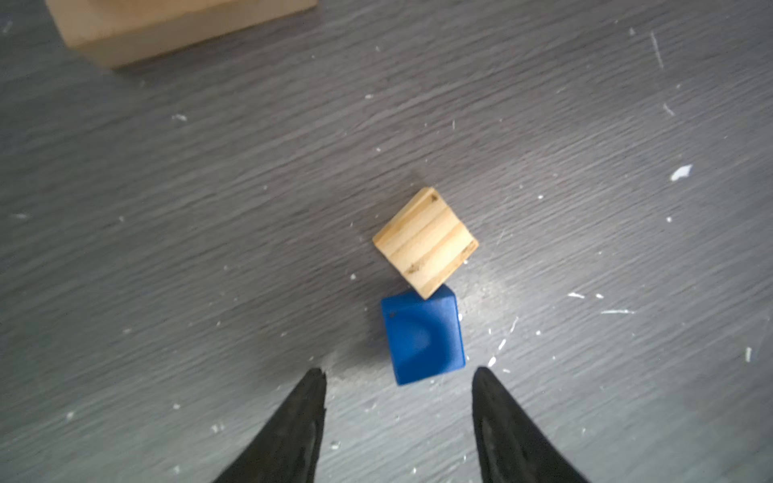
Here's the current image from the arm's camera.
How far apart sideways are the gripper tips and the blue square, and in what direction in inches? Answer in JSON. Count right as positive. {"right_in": 0.5}
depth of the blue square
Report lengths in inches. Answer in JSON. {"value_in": 4.2}
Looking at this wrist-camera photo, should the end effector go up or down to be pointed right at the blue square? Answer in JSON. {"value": "up"}
